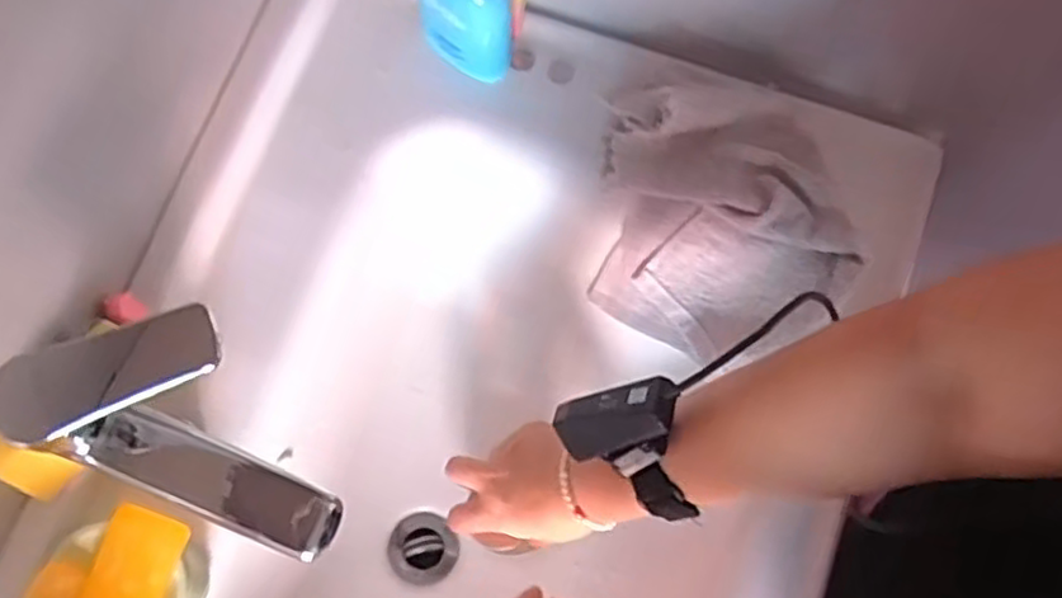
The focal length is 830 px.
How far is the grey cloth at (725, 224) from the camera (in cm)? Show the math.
Opposite edges: (700, 84), (700, 366)
Physical size: about 21.5 cm
Size in the image = 366 - 84 = 282 px
Depth = focal length * physical size / size in the image = 830 * 21.5 / 282 = 63.3 cm
